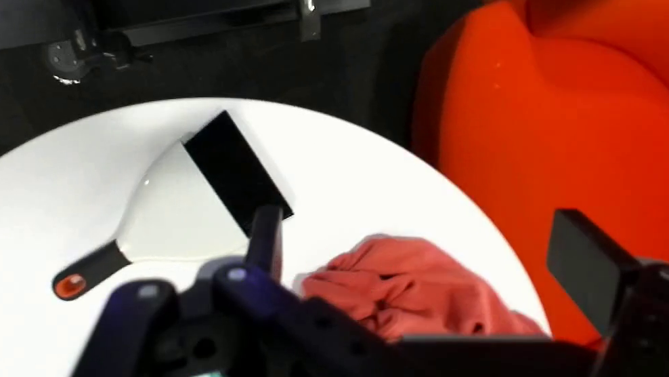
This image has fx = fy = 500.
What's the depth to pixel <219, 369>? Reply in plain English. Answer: The depth of pixel <219, 369> is 11.7 centimeters.
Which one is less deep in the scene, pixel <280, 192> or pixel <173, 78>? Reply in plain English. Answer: Pixel <280, 192> and pixel <173, 78> differ in depth, and the closer of them is pixel <280, 192>.
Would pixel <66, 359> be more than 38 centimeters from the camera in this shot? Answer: Yes.
